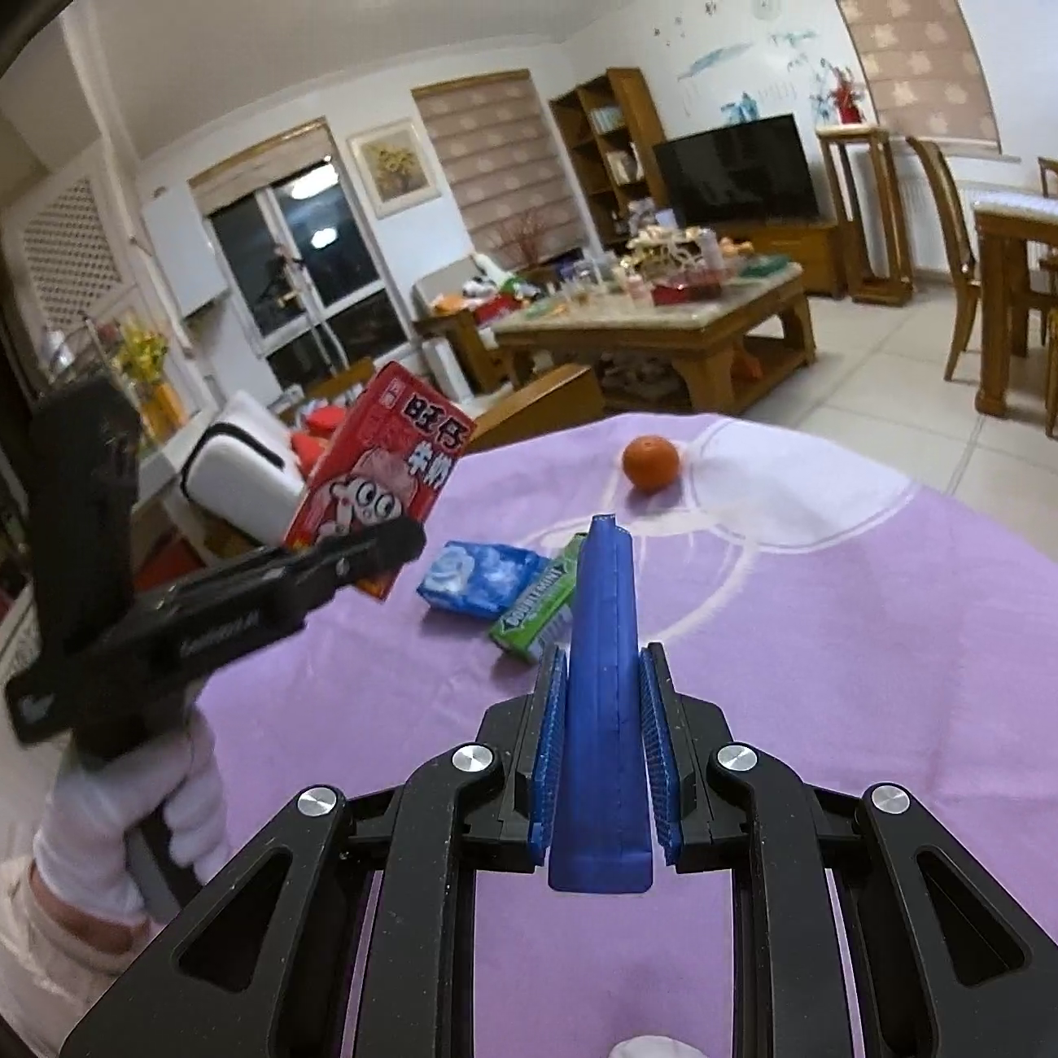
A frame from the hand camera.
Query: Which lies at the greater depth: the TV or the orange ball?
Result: The TV
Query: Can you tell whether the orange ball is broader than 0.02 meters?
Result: Yes
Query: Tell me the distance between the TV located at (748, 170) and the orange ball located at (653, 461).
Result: 3.43 meters
